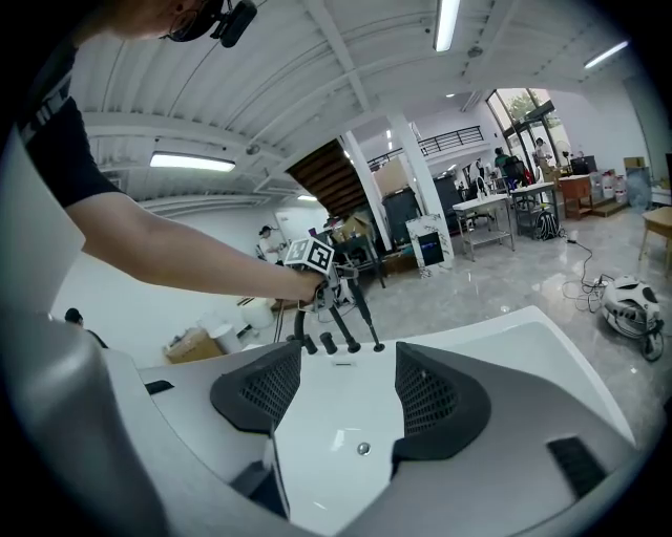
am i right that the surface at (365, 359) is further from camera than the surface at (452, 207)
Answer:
nope
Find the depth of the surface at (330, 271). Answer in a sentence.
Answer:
The surface at (330, 271) sits about 0.35m away.
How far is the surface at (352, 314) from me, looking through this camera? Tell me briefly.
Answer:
Estimated at 2.00m.
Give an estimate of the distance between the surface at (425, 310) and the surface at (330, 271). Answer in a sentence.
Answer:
My estimate is 1.49m.
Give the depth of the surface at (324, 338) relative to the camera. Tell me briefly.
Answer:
Around 0.60m.
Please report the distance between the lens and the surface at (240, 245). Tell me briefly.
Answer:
Looks like 3.11m.
